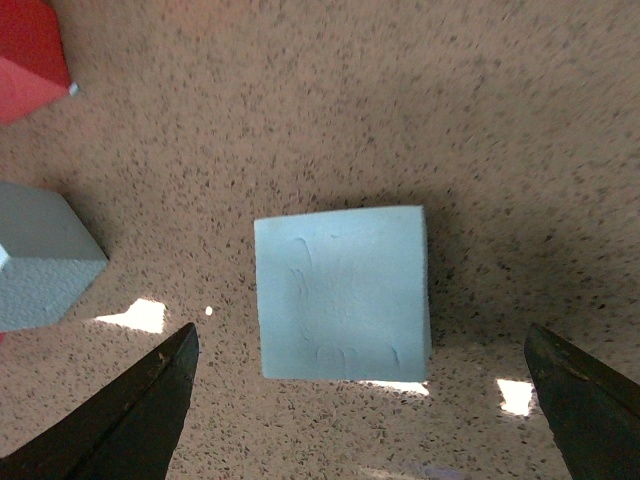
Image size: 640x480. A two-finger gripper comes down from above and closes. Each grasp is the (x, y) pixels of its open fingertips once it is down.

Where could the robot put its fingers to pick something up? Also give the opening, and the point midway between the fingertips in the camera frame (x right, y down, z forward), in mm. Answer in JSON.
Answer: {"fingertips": [[352, 188], [363, 393]], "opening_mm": 82, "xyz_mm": [15, 18, 161]}

